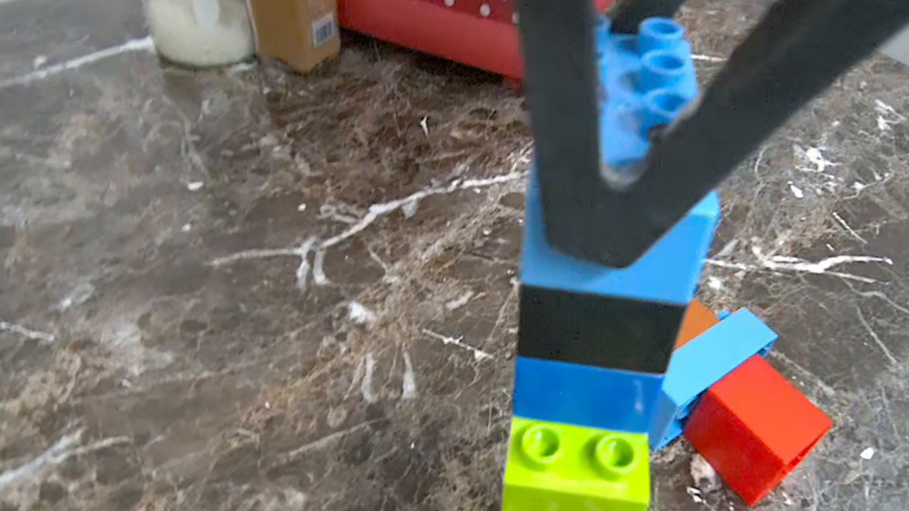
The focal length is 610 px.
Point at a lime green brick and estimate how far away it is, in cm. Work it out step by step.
Position in the image: (576, 484)
Edges: (504, 472), (649, 491)
Span in the image = sqrt((649 - 504)^2 + (491 - 472)^2) = 146 px
True span ≈ 3.1 cm
Distance = focal length * true span / span in the image = 610 * 3.1 / 146 = 13.0 cm
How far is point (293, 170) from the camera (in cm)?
33.9
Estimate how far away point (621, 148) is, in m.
0.10
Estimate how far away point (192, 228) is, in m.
0.30
